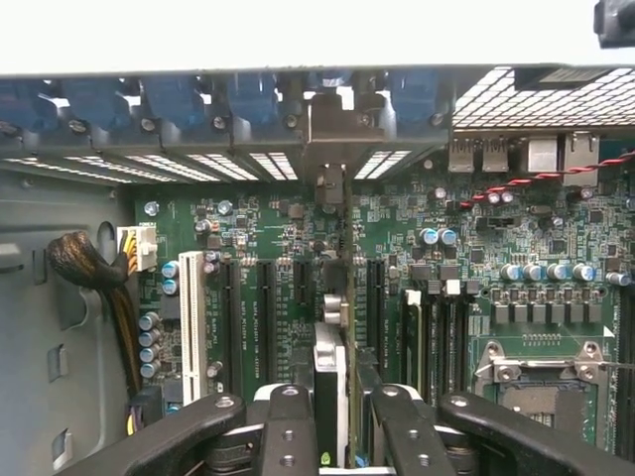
Report the point-to-point distance between the motherboard at column 269, row 229 and the processor socket at column 541, row 382.
Answer: about 7.0 inches
Pick the farther one: the processor socket at column 541, row 382 or the spot at column 285, row 112.
Answer: the processor socket at column 541, row 382
Taking the spot at column 466, row 54 as the closer one, how much farther is the spot at column 213, row 284?
Answer: about 6.0 inches
Can you tell how far the motherboard at column 269, row 229 is from the camera?
Answer: about 8.7 inches
In this picture, how far from the camera is the spot at column 555, row 247?
Answer: about 8.6 inches
Is the spot at column 370, row 180 out past 14 inches from the camera?
Answer: no
